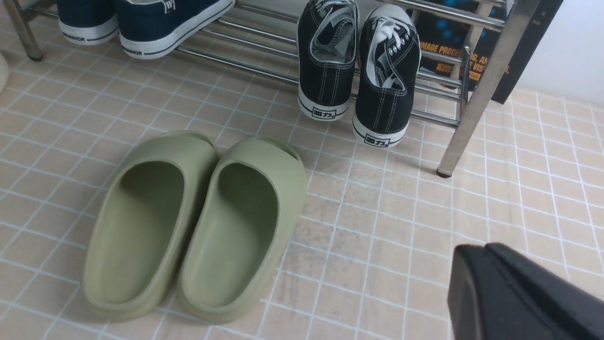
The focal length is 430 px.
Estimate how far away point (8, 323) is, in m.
0.411
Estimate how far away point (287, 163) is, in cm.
51.8
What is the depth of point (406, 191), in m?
0.579
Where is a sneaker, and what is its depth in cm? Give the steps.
Pixel: (328, 21)
Opposite edges: (299, 59), (355, 61)
Apparent span = sqrt((355 - 299)**2 + (61 - 59)**2) = 56 px
Physical span ~ 6.8 cm
Distance from the camera = focal length * physical span / apparent span = 430 * 6.8 / 56 = 52.2 cm
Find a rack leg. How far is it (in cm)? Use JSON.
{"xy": [468, 118], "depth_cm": 52.4}
